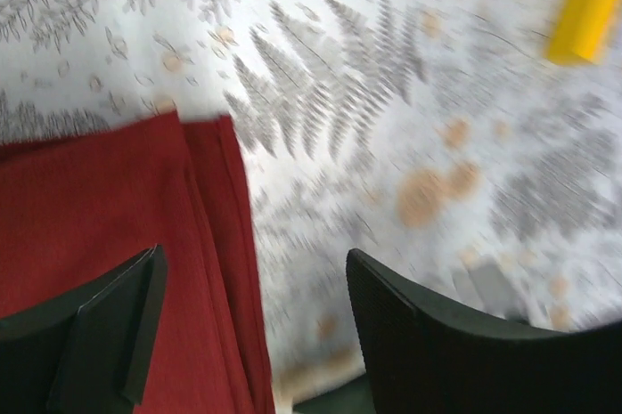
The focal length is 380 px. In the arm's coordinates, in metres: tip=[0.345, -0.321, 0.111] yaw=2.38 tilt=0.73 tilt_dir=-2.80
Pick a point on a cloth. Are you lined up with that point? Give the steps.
Cloth: pixel (14, 218)
Where the gripper would land if lowered vertically: (200, 204)
Error right in the image ≈ -0.097 m
Error up in the image ≈ 0.000 m
Image right, in the arm's axes = (cos(yaw), sin(yaw)) = (cos(2.38), sin(2.38)) = (-0.724, 0.690)
Image up, in the arm's axes = (-sin(yaw), cos(yaw)) = (-0.690, -0.724)
Move = error right × image right + error up × image up = -0.097 × (-0.724, 0.690) + 0.000 × (-0.690, -0.724) = (0.070, -0.067) m
Goal = tip + move = (0.345, -0.321) + (0.070, -0.067) = (0.415, -0.388) m
Length of the move = √(0.070² + (-0.067)²) = 0.097 m
Lined up (within 0.02 m)? 0.097 ≥ 0.02, so no
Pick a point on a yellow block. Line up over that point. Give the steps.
Yellow block: pixel (589, 15)
Where the gripper would land if lowered vertically: (200, 204)
Error right in the image ≈ 0.277 m
Error up in the image ≈ 0.121 m
Image right, in the arm's axes = (cos(yaw), sin(yaw)) = (cos(2.38), sin(2.38)) = (-0.724, 0.690)
Image up, in the arm's axes = (-sin(yaw), cos(yaw)) = (-0.690, -0.724)
Move = error right × image right + error up × image up = 0.277 × (-0.724, 0.690) + 0.121 × (-0.690, -0.724) = (-0.284, 0.104) m
Goal = tip + move = (0.345, -0.321) + (-0.284, 0.104) = (0.061, -0.217) m
Length of the move = √((-0.284)² + 0.104²) = 0.302 m
Lined up already (within 0.02 m)? 0.302 ≥ 0.02, so no
